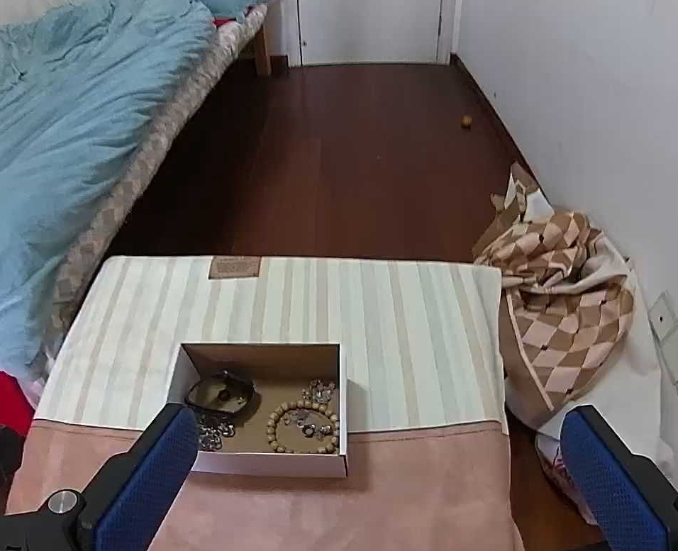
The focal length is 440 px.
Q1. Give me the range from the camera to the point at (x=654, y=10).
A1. 59.2 cm

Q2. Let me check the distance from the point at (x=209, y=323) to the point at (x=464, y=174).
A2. 123.7 cm

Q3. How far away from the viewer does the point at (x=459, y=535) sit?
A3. 35.2 cm

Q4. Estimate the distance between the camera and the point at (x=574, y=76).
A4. 99.4 cm

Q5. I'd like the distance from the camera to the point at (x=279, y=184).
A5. 150.9 cm

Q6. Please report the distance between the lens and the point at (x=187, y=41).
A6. 109.8 cm

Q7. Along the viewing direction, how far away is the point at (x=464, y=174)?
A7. 152.3 cm

